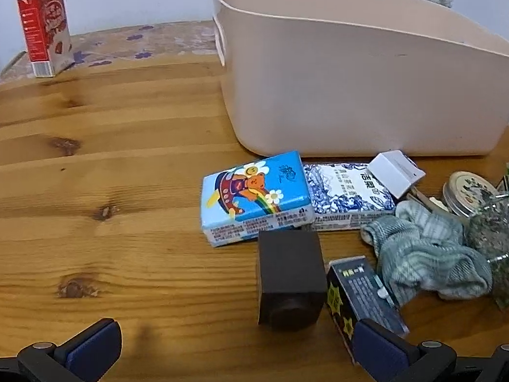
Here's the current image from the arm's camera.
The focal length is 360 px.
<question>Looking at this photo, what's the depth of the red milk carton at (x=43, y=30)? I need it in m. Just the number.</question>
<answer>0.366</answer>
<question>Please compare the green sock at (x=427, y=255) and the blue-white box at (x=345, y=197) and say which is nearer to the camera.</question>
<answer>green sock</answer>
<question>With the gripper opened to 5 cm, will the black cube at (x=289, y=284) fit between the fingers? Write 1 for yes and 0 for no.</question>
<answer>1</answer>
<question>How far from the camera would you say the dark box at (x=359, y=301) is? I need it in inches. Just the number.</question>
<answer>6.8</answer>
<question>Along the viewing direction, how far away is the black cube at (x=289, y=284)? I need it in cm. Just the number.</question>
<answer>16.8</answer>
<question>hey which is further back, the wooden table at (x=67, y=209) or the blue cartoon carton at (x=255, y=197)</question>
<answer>wooden table</answer>
